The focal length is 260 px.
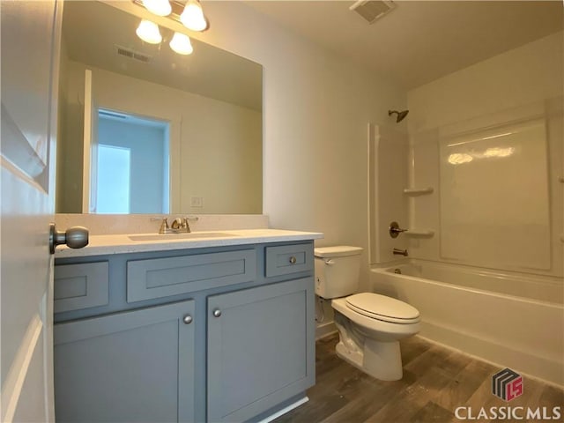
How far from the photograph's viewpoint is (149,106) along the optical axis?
1.38 metres

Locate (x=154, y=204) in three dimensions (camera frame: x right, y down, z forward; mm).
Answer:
(-674, -35, 1373)

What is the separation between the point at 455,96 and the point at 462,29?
70 centimetres

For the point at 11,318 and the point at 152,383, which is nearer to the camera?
the point at 11,318

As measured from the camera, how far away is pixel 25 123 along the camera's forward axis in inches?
11.5

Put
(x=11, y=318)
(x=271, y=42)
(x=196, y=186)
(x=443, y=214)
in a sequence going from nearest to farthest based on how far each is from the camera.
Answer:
1. (x=11, y=318)
2. (x=196, y=186)
3. (x=271, y=42)
4. (x=443, y=214)

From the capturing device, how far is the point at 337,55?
217 centimetres

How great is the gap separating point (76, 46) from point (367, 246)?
235 cm

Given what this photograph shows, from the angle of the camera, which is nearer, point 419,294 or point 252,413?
point 252,413

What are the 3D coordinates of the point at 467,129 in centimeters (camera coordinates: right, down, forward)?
(171, -75, 239)

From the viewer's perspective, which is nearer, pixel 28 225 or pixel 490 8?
pixel 28 225

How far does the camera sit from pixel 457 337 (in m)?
1.84

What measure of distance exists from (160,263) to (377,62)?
2.44 meters

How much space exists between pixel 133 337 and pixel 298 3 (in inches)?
80.4

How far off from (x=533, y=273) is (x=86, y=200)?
303 cm

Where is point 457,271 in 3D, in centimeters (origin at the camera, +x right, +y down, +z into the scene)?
(164, 56, 242)

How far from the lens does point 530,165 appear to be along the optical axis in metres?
2.06

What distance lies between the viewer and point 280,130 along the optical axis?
1.82m

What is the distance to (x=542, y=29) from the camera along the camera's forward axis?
192cm

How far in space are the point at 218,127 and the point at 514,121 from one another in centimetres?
237

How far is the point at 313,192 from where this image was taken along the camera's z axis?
1994mm

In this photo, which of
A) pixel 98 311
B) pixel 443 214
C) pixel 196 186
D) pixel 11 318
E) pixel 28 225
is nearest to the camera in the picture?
pixel 11 318

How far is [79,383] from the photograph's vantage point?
30.3 inches
